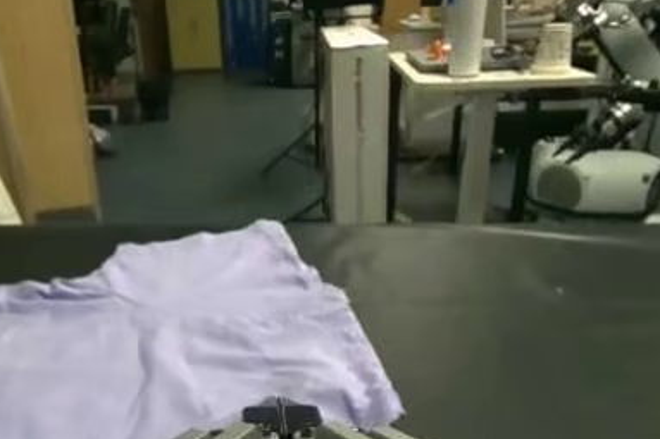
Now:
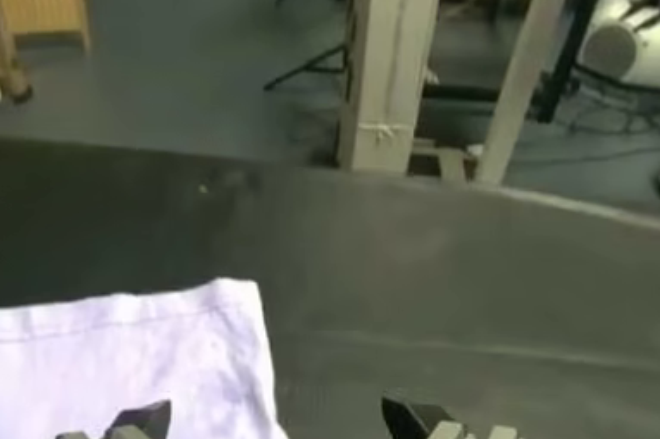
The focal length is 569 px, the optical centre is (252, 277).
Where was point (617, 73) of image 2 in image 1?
[570, 204]
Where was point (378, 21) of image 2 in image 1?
[342, 161]
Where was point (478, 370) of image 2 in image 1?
[401, 309]
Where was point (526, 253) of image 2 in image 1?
[436, 252]
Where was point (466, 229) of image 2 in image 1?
[394, 244]
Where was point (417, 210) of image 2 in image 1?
[360, 237]
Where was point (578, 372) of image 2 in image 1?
[470, 304]
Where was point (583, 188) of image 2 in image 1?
hidden
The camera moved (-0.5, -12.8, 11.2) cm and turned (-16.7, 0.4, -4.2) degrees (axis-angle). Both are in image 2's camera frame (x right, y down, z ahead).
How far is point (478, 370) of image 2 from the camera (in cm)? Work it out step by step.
Match in image 1: (401, 309)
Lens distortion: small
With the camera's turn undone = (401, 309) rotated by (16.7, -0.4, 4.2) degrees = (404, 152)
Parallax in y = 152 − 370 = -218 px
Pixels from centre = 152 − 277 = -125 px
Depth = (focal length × move down − pixels from centre × move ahead) / parallax = (569 × (-12.8) − (-125) × 11.2) / (-218) = (-7283.2 − (-1400)) / (-218) = -5883.2 / (-218) = 27.0 cm
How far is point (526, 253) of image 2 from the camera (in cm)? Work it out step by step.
Match in image 1: (436, 252)
Lens distortion: small
With the camera's turn undone = (436, 252) rotated by (16.7, -0.4, 4.2) degrees = (449, 94)
Parallax in y = 94 − 253 = -159 px
Pixels from centre = 94 − 277 = -183 px
Depth = (focal length × move down − pixels from centre × move ahead) / parallax = (569 × (-12.8) − (-183) × 11.2) / (-159) = (-7283.2 − (-2049.6)) / (-159) = -5233.6 / (-159) = 32.9 cm
